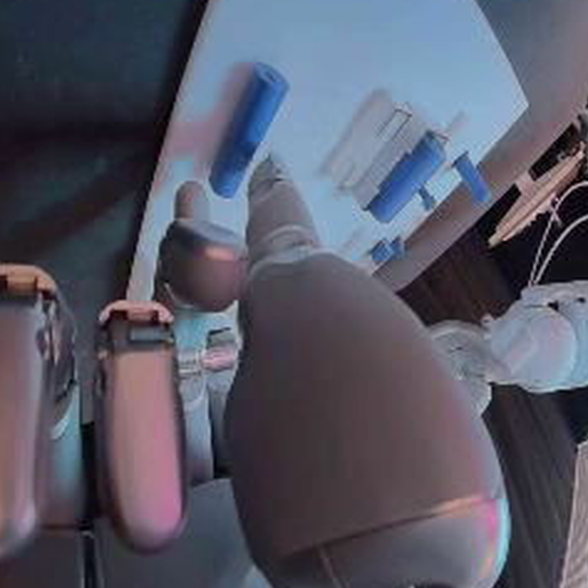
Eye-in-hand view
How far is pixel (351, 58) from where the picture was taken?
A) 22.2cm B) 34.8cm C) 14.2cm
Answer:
C) 14.2cm
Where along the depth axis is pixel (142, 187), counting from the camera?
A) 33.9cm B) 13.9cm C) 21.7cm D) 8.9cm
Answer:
B) 13.9cm
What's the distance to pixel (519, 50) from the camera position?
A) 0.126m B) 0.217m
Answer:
B) 0.217m
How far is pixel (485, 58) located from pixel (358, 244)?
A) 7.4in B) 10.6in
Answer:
A) 7.4in
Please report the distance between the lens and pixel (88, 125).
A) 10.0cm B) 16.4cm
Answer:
A) 10.0cm
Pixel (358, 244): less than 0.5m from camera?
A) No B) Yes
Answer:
B) Yes
